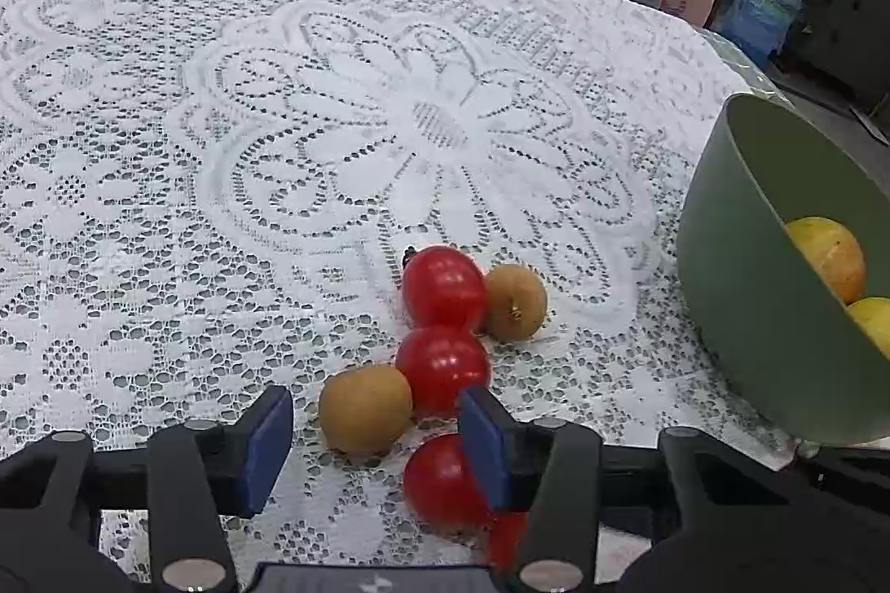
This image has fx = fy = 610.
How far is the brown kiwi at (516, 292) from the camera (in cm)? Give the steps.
Physical size ~ 2.7 cm
Edges: (515, 341), (517, 265)
Apparent size = sqrt((517 - 515)**2 + (341 - 265)**2) = 76 px
Depth = focal length * physical size / apparent size = 610 * 2.7 / 76 = 21.7 cm
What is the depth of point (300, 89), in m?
0.291
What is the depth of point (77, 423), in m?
0.157
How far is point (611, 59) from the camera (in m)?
0.447
